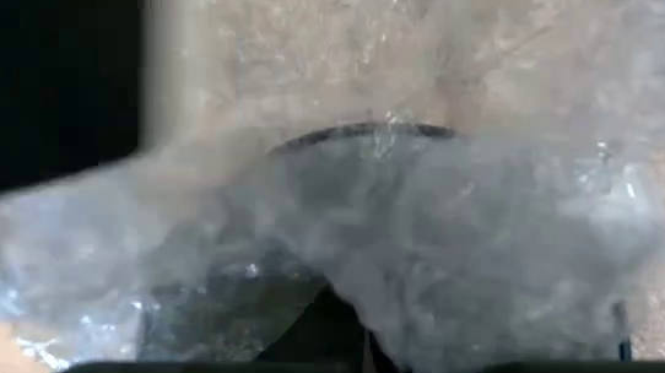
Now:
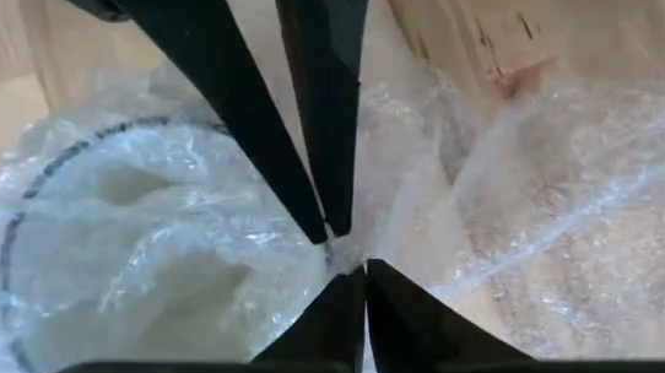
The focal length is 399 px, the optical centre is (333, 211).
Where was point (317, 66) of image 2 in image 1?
moved
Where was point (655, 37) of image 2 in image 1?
out of view
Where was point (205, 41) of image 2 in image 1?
moved
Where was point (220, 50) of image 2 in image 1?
moved
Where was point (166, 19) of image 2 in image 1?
moved
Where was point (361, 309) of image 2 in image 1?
on the gripper
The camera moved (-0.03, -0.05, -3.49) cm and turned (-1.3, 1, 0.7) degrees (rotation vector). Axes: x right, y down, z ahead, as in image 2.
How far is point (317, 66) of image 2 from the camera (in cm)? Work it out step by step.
In image 1: it moved, so can't triangulate
Depth by eye ≈ 7.0 cm
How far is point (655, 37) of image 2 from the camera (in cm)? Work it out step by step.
In image 1: out of view, so can't triangulate
Depth by eye ≈ 18.9 cm
